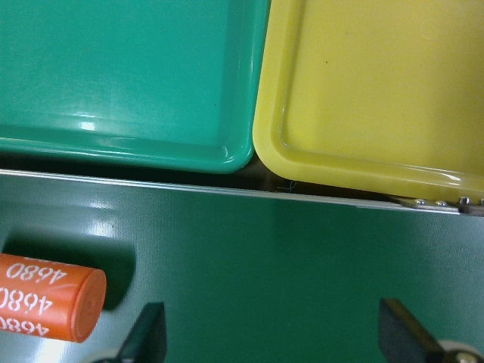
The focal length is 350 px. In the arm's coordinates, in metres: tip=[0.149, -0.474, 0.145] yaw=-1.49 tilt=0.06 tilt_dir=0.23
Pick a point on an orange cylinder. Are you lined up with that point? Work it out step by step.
Orange cylinder: pixel (51, 299)
Spot straight below the gripper: (262, 260)
Gap right in the picture ≈ -0.126 m
Gap up in the picture ≈ -0.010 m
Picture right, in the arm's axes = (cos(yaw), sin(yaw)) = (cos(-1.49), sin(-1.49)) = (0.081, -0.997)
Picture up, in the arm's axes = (-sin(yaw), cos(yaw)) = (0.997, 0.081)
Move = gap right * picture right + gap up * picture up = -0.126 * (0.081, -0.997) + (-0.010) * (0.997, 0.081) = (-0.020, 0.125) m
New position = tip + move = (0.149, -0.474) + (-0.020, 0.125) = (0.129, -0.349) m
Distance to move = sqrt((-0.020)^2 + 0.125^2) = 0.127 m
Lined up (within 0.02 m)? 0.127 >= 0.02, so no
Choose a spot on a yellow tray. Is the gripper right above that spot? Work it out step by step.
Yellow tray: pixel (370, 100)
Spot straight below the gripper: (262, 260)
Gap right in the picture ≈ 0.095 m
Gap up in the picture ≈ 0.117 m
Picture right, in the arm's axes = (cos(yaw), sin(yaw)) = (cos(-1.49), sin(-1.49)) = (0.081, -0.997)
Picture up, in the arm's axes = (-sin(yaw), cos(yaw)) = (0.997, 0.081)
Move = gap right * picture right + gap up * picture up = 0.095 * (0.081, -0.997) + 0.117 * (0.997, 0.081) = (0.124, -0.085) m
New position = tip + move = (0.149, -0.474) + (0.124, -0.085) = (0.273, -0.559) m
Distance to move = sqrt(0.124^2 + (-0.085)^2) = 0.150 m
Lined up (within 0.02 m)? 0.150 >= 0.02, so no
